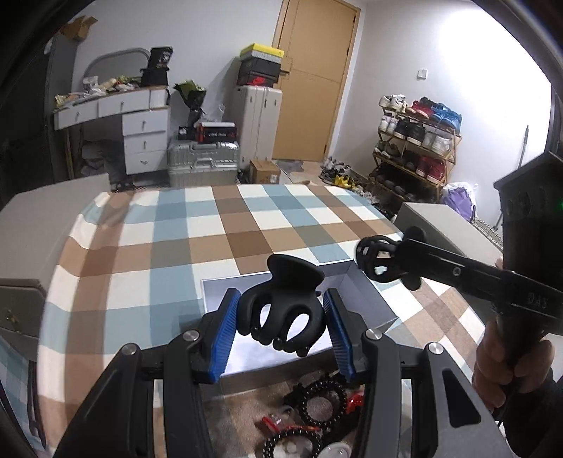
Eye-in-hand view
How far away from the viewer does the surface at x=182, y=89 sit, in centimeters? About 124.4 centimeters from the camera.
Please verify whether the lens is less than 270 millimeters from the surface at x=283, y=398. yes
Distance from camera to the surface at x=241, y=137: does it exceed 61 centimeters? yes
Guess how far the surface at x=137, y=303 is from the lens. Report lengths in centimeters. 21.7 centimeters or so.
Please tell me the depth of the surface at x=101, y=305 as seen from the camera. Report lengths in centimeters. Depth: 19.5 centimeters.
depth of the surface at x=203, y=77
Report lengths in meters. The surface at x=203, y=77 sits about 1.404 meters away.
